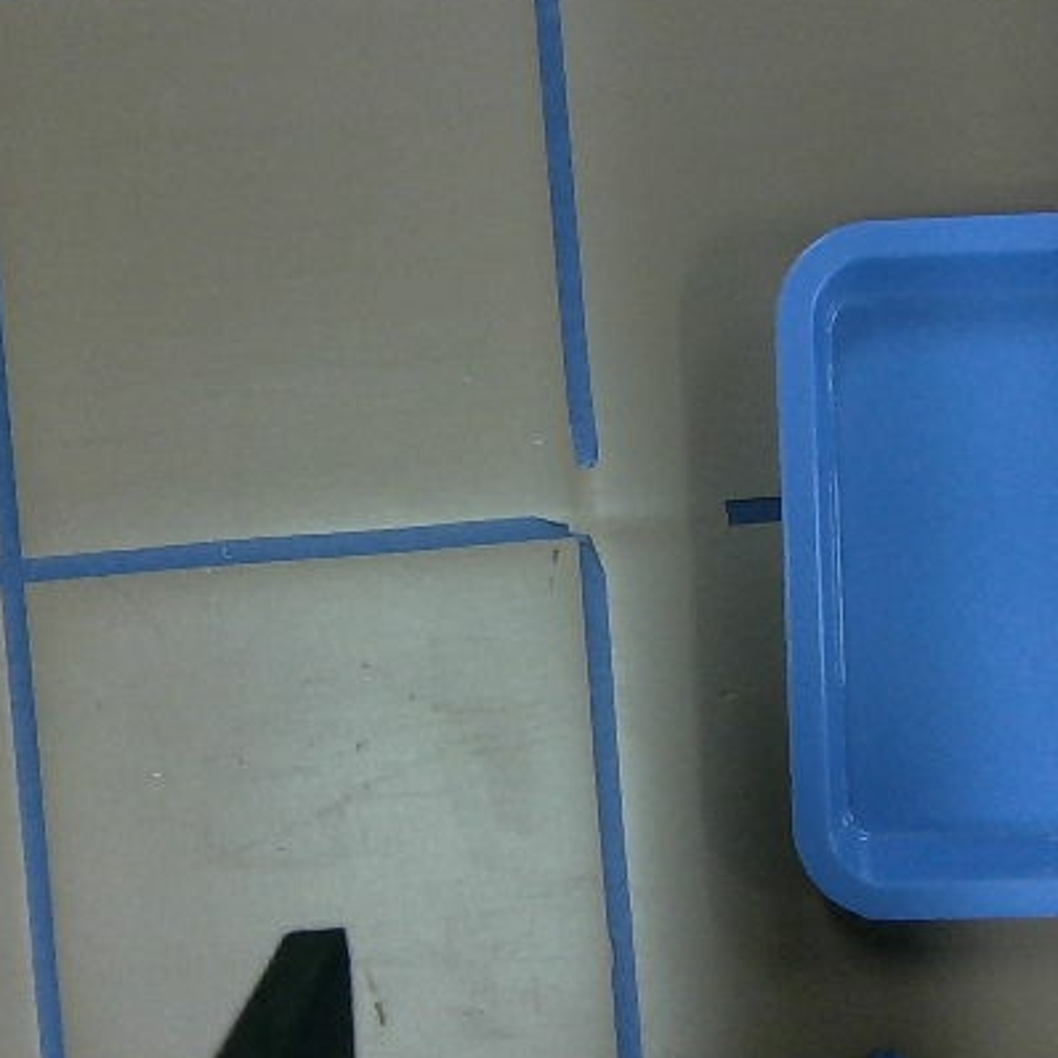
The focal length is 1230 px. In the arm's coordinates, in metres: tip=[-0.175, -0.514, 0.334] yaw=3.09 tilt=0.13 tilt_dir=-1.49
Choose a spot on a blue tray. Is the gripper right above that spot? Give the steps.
Blue tray: at (1032, 400)
Where the gripper would land: (694, 653)
Error right in the picture ~ 0.138 m
Error up in the picture ~ 0.099 m
Picture right, in the arm's axes = (cos(yaw), sin(yaw)) = (cos(3.09), sin(3.09)) = (-0.999, 0.052)
Picture up, in the arm's axes = (-sin(yaw), cos(yaw)) = (-0.052, -0.999)
Move = error right * picture right + error up * picture up = 0.138 * (-0.999, 0.052) + 0.099 * (-0.052, -0.999) = (-0.143, -0.092) m
Goal = tip + move = (-0.175, -0.514) + (-0.143, -0.092) = (-0.318, -0.606) m
Length of the move = sqrt((-0.143)**2 + (-0.092)**2) = 0.170 m
Lined up (within 0.02 m)? 0.170 >= 0.02, so no
